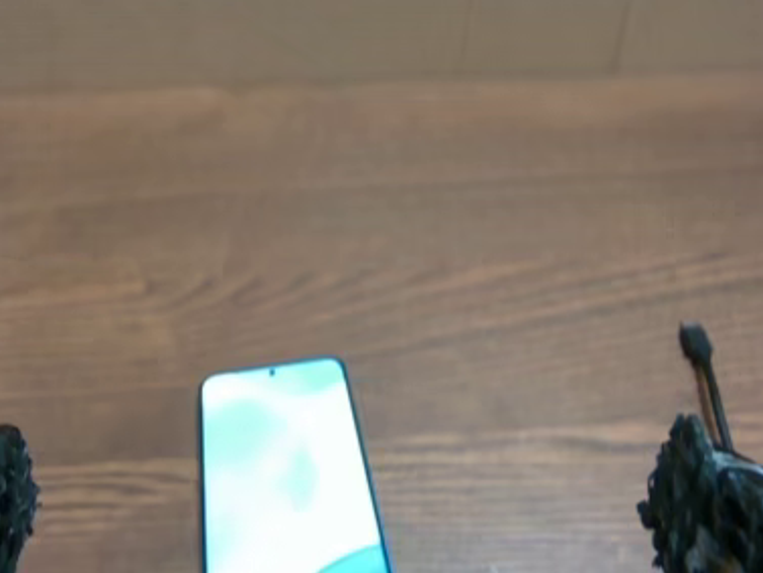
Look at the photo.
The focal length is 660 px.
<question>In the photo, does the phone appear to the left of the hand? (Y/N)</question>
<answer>Y</answer>
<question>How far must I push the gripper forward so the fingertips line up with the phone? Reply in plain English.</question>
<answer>It's 12.7 centimetres.</answer>
